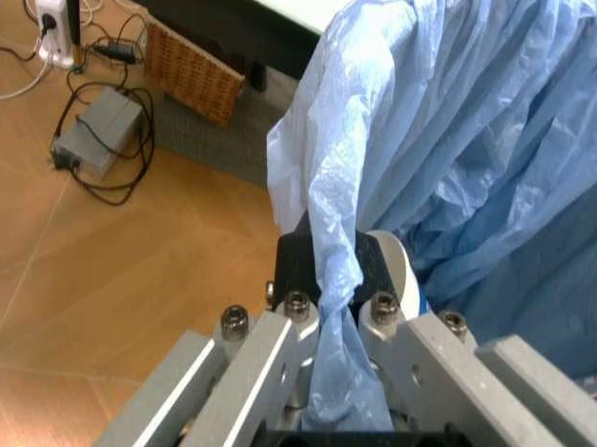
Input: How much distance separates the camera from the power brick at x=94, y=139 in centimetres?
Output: approx. 92.3 centimetres
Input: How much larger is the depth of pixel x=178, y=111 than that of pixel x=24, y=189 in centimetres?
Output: approx. 20.3 centimetres
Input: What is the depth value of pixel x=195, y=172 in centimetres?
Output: approx. 107.5 centimetres
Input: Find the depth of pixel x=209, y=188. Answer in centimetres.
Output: approx. 106.8 centimetres
